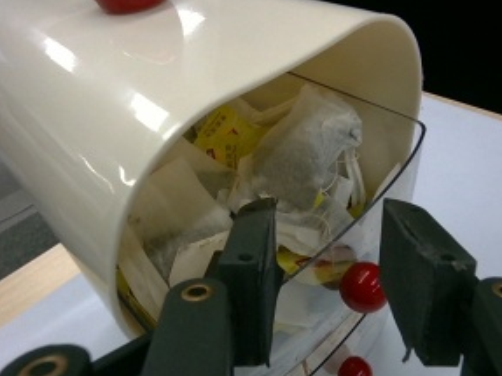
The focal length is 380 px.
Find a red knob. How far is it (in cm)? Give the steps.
Location: (362, 294)
Opposite edges: (355, 262), (366, 312)
Size in the image = √((366 - 355)² + (312 - 262)²) = 51 px
Real size ≈ 1.5 cm
Depth = focal length · real size / size in the image = 380 · 1.5 / 51 = 11.2 cm
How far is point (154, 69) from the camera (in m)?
0.092
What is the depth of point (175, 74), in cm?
8.9
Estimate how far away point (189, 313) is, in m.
0.063
